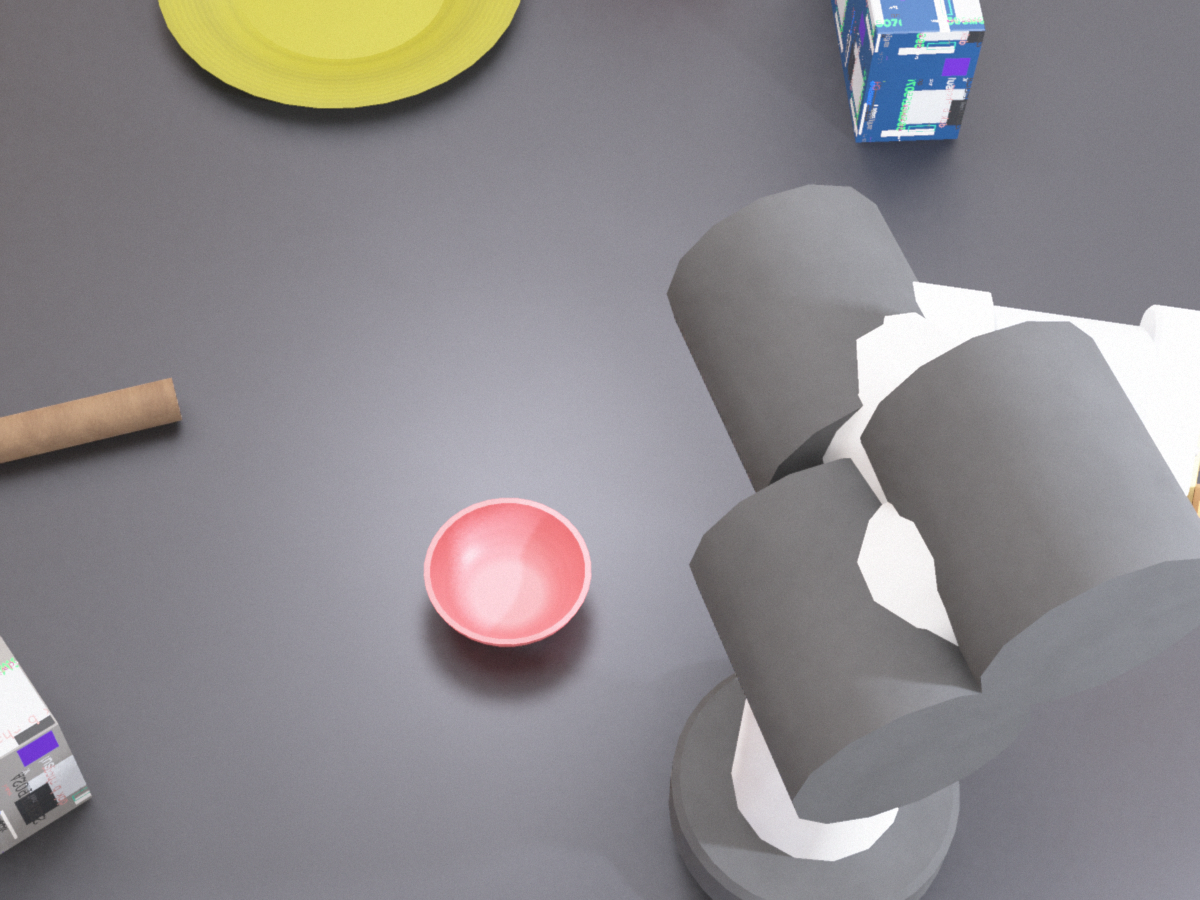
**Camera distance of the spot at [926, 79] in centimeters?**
Approximately 125.9cm.

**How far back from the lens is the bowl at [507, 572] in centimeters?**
Approximately 113.2cm.

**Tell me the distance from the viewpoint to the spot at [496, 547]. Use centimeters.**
Approximately 113.7cm.

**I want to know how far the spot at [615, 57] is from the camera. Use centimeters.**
Approximately 133.9cm.

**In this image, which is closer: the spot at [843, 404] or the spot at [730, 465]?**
The spot at [843, 404].

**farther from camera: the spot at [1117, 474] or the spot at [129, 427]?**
The spot at [129, 427].

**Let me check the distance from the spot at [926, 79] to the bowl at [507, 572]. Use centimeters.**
Approximately 40.3cm.

